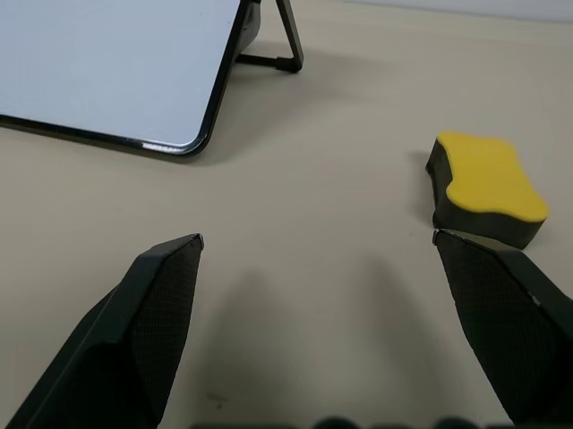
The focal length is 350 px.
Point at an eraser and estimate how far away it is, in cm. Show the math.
Position in the image: (487, 187)
Edge pixels: (427, 173), (545, 202)
Span in the image = √((545 - 427)² + (202 - 173)²) = 122 px
True span ≈ 5.3 cm
Depth = focal length · true span / span in the image = 350 · 5.3 / 122 = 15.2 cm
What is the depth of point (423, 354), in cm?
11.0
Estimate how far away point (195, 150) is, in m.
0.174
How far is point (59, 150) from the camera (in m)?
0.184
